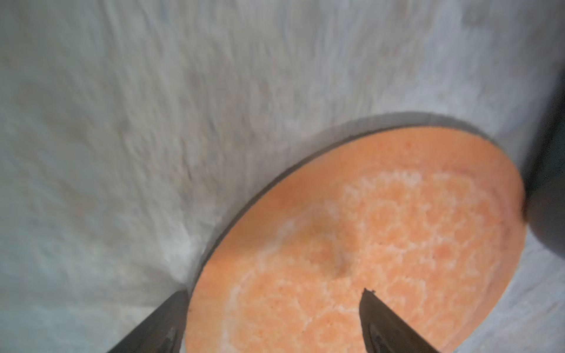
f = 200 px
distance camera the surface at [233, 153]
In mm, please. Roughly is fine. about 72 mm
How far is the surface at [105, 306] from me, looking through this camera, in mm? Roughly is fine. about 86 mm
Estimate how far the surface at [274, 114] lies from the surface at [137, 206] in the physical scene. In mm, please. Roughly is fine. about 59 mm
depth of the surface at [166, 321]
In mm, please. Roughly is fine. about 75 mm
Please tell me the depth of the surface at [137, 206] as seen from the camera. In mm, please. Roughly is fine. about 73 mm
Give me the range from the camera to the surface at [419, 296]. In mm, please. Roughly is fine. about 123 mm
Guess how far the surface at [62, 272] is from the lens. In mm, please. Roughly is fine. about 76 mm
